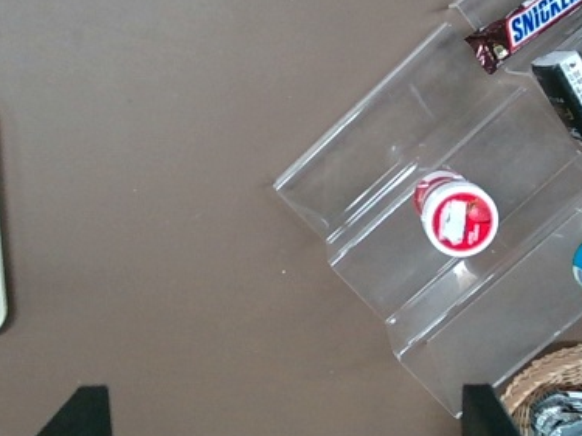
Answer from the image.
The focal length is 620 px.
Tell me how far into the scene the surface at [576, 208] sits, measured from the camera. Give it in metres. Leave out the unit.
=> 0.507
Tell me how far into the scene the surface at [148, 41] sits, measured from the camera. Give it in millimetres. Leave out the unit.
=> 594
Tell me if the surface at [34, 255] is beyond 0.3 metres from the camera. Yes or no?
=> yes
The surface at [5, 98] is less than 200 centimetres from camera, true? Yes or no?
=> yes
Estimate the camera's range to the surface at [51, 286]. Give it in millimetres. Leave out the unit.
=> 658
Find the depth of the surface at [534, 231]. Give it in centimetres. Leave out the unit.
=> 57.6
